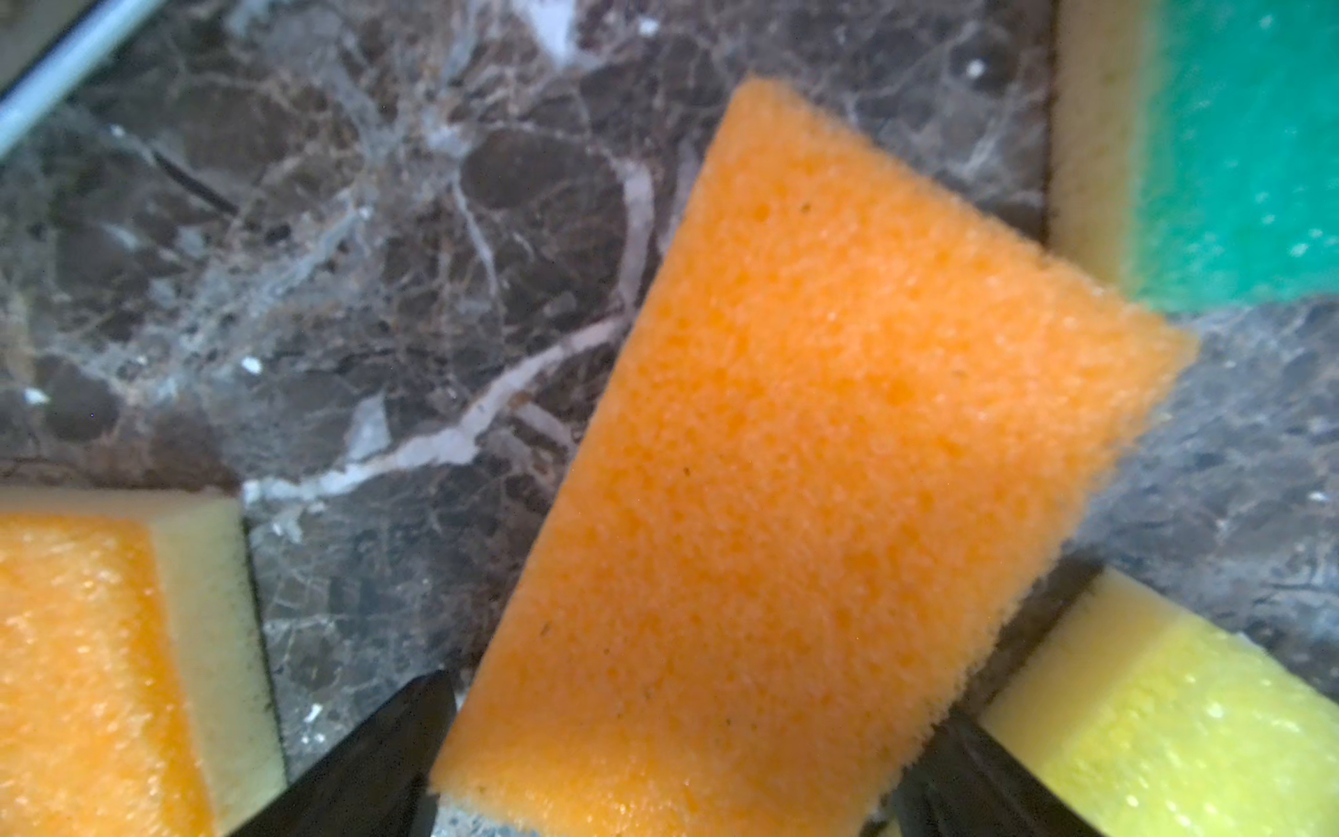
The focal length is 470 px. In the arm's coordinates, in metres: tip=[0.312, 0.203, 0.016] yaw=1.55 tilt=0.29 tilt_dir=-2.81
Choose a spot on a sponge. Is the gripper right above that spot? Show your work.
Sponge: pixel (1197, 102)
Where the gripper would land: (658, 702)
Offset right in the picture ≈ 0.068 m
Offset up in the picture ≈ 0.094 m
Picture right, in the arm's axes = (cos(yaw), sin(yaw)) = (cos(1.55), sin(1.55)) = (0.021, 1.000)
Picture up, in the arm's axes = (-sin(yaw), cos(yaw)) = (-1.000, 0.021)
Move = offset right × picture right + offset up × picture up = 0.068 × (0.021, 1.000) + 0.094 × (-1.000, 0.021) = (-0.093, 0.070) m
Goal = tip + move = (0.312, 0.203) + (-0.093, 0.070) = (0.219, 0.273) m
Length of the move = √((-0.093)² + 0.070²) = 0.116 m
Lined up (within 0.02 m)? 0.116 ≥ 0.02, so no
